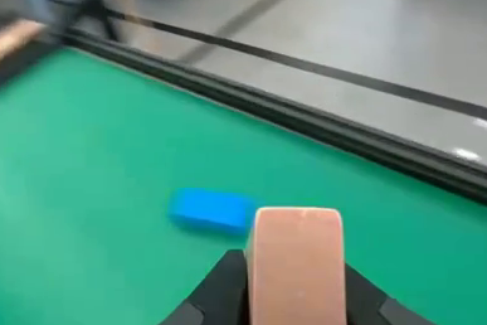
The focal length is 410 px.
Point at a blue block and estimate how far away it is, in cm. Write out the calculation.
Location: (207, 209)
Edge pixels: (209, 228), (215, 192)
Size in pixels = sqrt((215 - 209)^2 + (228 - 192)^2) = 36 px
Actual size: about 3.1 cm
Distance from the camera = focal length * actual size / size in pixels = 410 * 3.1 / 36 = 35.3 cm
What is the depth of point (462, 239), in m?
0.280
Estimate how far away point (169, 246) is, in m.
0.326
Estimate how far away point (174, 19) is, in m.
2.584
